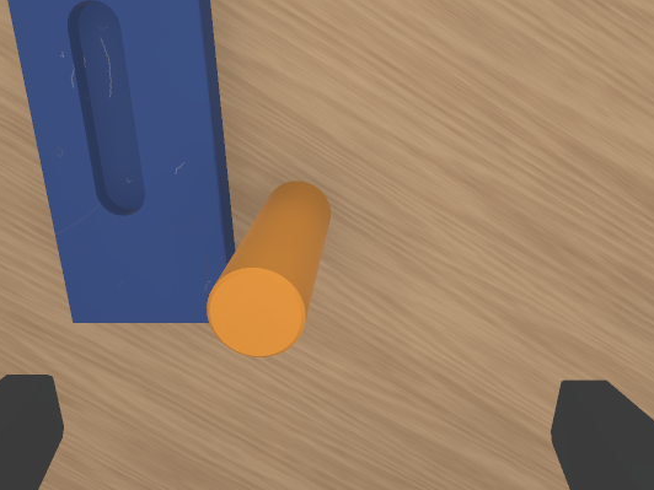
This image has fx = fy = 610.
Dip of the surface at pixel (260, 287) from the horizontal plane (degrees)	0
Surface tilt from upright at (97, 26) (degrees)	90
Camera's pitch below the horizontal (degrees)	69
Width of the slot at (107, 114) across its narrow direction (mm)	16
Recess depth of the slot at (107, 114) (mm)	7
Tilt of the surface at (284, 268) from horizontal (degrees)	90
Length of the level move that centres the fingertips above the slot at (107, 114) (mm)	78
